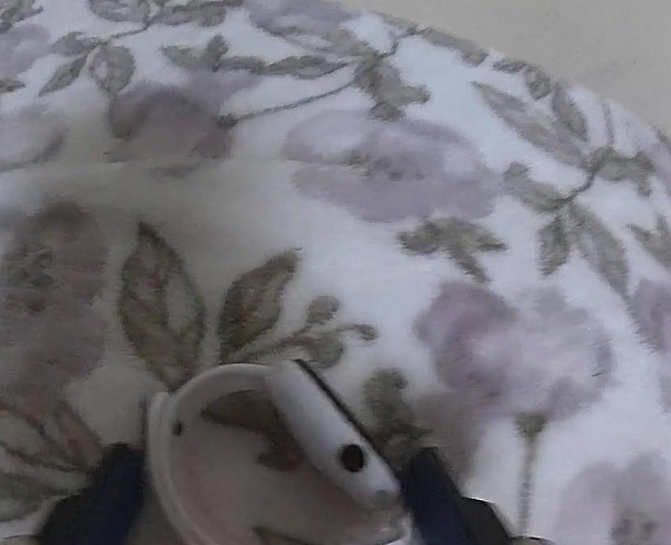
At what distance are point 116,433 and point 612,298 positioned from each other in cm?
16.8

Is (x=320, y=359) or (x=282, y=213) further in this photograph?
(x=282, y=213)

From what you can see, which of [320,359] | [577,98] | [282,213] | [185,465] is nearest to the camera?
[185,465]

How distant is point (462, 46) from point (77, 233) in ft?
0.64

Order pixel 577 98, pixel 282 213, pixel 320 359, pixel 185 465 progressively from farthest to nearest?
pixel 577 98 → pixel 282 213 → pixel 320 359 → pixel 185 465

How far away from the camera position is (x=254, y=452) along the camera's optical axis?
4.69 inches

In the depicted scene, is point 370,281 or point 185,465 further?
point 370,281

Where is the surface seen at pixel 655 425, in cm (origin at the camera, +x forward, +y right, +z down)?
(13.7, 11.1, 4.8)

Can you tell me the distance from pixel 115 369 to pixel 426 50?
0.632ft

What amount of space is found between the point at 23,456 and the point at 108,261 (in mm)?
64

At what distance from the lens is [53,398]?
117 millimetres

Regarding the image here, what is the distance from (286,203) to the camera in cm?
15.8

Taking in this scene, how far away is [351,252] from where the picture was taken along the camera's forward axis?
15.2 centimetres

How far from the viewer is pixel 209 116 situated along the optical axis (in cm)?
17.6

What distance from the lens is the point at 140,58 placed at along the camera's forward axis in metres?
0.19

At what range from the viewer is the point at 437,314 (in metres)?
0.15

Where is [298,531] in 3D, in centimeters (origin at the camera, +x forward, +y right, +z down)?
(11.0, -0.8, 6.4)

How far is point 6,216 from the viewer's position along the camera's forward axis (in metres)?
0.14

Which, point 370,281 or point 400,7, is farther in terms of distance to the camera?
point 400,7

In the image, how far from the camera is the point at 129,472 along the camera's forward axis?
0.315 ft

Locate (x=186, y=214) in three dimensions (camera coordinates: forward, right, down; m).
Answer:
(0.152, -0.047, -0.019)

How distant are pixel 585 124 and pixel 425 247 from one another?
12.3cm

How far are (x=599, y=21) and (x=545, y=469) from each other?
0.22m
